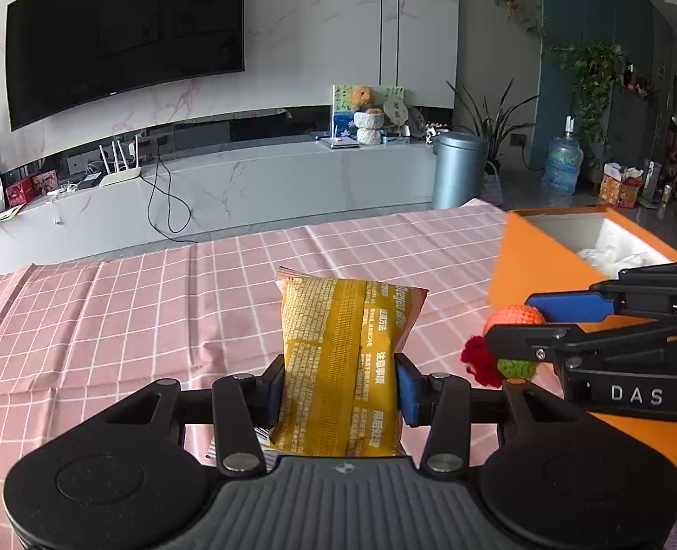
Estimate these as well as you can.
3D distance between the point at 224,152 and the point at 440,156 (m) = 1.01
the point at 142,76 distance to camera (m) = 1.13
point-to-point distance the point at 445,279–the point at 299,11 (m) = 1.53
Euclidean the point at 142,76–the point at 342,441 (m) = 1.60
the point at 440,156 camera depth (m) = 1.51
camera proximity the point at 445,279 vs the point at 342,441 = point at 342,441
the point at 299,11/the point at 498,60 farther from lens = point at 498,60
